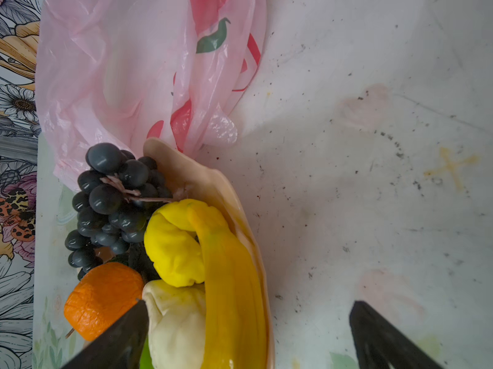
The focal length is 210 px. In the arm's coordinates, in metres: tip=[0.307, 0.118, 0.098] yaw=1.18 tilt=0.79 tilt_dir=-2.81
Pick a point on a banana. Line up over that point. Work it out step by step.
Banana: at (232, 287)
Going straight down, the gripper lands at: (309, 270)
Offset right in the picture ≈ -0.013 m
Offset up in the picture ≈ 0.007 m (measured parallel to the ground, though from here the point appears below the landing spot)
Picture right, in the arm's axes = (cos(yaw), sin(yaw)) = (cos(1.18), sin(1.18)) = (0.381, 0.925)
Picture up, in the arm's axes = (-sin(yaw), cos(yaw)) = (-0.925, 0.381)
Move = offset right × picture right + offset up × picture up = -0.013 × (0.381, 0.925) + 0.007 × (-0.925, 0.381) = (-0.011, -0.009) m
New position = tip + move = (0.307, 0.118) + (-0.011, -0.009) = (0.296, 0.109) m
Distance to move = √((-0.011)² + (-0.009)²) = 0.014 m
Lined up already (within 0.02 m)? 0.014 < 0.02, so yes
